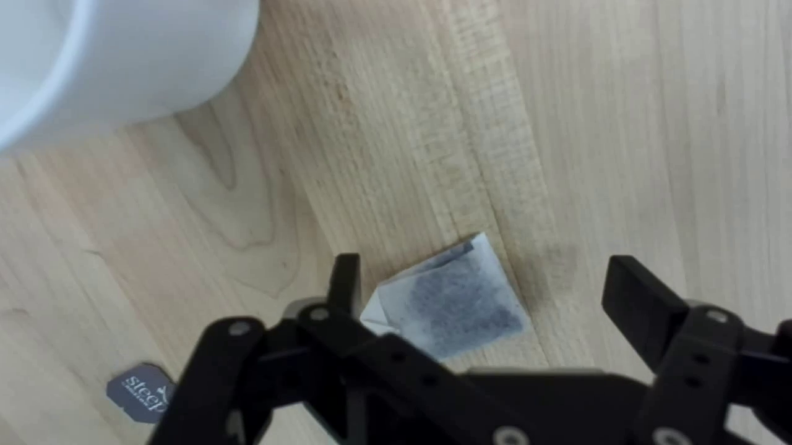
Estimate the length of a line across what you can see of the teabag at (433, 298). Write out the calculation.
Actual size: about 4.1 cm
Edge pixels: (416, 264), (462, 352)
Apparent size = sqrt((462 - 416)^2 + (352 - 264)^2) = 99 px
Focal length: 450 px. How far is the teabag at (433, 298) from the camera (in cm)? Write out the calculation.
Distance from the camera = focal length * actual size / apparent size = 450 * 4.1 / 99 = 18.6 cm
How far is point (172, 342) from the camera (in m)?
0.189
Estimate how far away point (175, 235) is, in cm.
17.3
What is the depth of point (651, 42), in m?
0.150
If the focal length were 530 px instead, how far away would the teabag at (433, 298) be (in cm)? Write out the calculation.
Distance from the camera = focal length * actual size / apparent size = 530 * 4.1 / 99 = 21.9 cm
